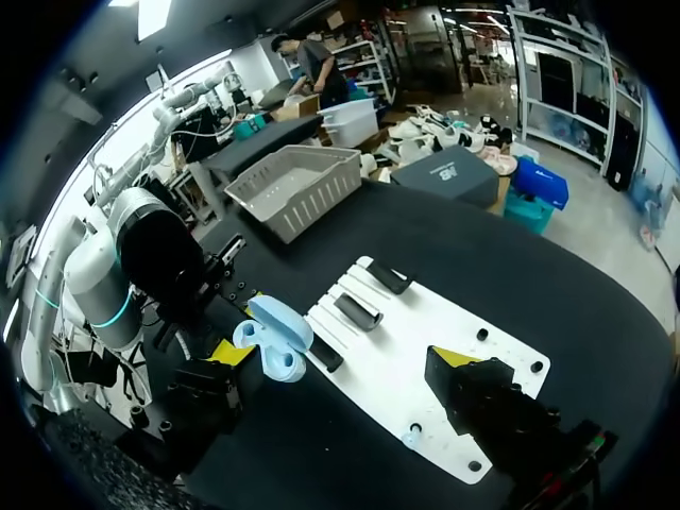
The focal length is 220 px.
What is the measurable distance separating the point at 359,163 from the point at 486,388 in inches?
18.03

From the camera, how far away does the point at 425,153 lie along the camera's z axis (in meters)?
0.739

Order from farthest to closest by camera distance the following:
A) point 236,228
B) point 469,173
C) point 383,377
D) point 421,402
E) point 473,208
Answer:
1. point 469,173
2. point 236,228
3. point 473,208
4. point 383,377
5. point 421,402

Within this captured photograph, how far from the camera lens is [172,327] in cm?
15.1

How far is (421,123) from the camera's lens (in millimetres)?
985

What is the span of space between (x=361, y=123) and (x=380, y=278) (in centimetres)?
165.6

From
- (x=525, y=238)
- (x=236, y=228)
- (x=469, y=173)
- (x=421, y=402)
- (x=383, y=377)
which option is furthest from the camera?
(x=469, y=173)

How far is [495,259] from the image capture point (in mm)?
263

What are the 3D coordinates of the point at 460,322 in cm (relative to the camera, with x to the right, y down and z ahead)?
(13.1, 6.3, 22.5)

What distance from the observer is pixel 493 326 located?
0.678ft

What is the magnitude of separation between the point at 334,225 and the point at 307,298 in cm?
15.4

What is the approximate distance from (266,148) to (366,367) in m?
1.247

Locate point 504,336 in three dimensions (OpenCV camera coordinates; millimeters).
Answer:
(177, 77, 195)

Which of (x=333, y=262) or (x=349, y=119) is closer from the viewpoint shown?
(x=333, y=262)

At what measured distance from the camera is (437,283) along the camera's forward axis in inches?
10.80

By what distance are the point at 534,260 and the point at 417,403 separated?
0.253 m

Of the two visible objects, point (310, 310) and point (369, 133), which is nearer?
point (310, 310)

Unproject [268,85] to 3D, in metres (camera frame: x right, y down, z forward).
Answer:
(-1.601, -3.803, 3.354)

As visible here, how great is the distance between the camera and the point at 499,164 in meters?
0.684

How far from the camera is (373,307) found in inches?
10.82

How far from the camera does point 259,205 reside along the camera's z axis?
577 mm

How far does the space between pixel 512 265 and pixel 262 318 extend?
30.9 centimetres

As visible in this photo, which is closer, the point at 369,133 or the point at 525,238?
the point at 525,238
